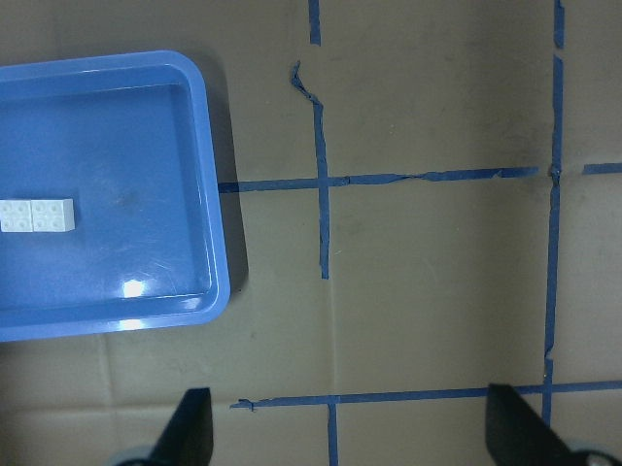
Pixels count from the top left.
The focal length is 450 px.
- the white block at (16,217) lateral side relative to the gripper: Left.
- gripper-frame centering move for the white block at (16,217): Left 31.0 cm, then up 4.6 cm.
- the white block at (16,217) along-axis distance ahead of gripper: 29.3 cm.
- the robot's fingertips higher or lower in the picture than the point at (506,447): Higher.
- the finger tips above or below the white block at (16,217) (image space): Below.
